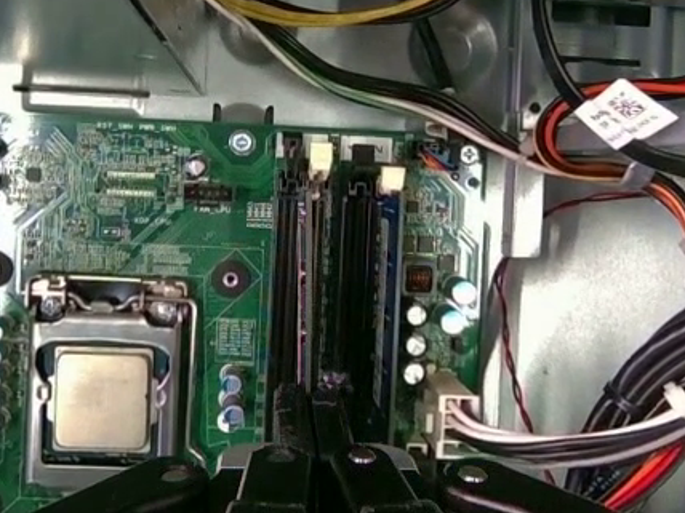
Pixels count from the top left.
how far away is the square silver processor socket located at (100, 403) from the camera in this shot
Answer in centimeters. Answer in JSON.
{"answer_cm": 19.4}

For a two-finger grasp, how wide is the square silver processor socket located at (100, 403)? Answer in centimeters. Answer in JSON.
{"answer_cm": 3.0}

